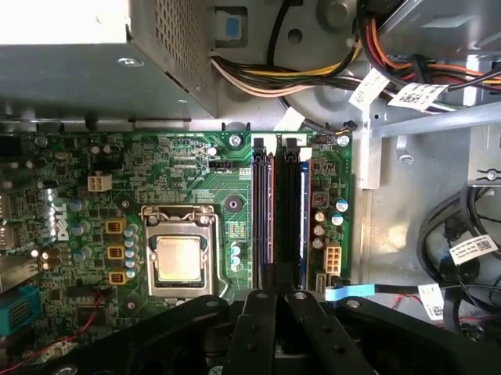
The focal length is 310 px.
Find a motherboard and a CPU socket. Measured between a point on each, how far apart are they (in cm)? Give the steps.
Motherboard: pixel (146, 222), depth: about 21.3 cm
CPU socket: pixel (182, 232), depth: about 21.2 cm
Difference across the image: about 2.6 cm
Depth difference = 21.3 - 21.2 = 0.1 cm
Distance = sqrt(difference across the image^2 + depth difference^2) = sqrt(2.6^2 + 0.1^2) = 2.6 cm
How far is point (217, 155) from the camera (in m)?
0.209
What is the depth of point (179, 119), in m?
0.212
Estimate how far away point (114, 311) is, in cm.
22.5
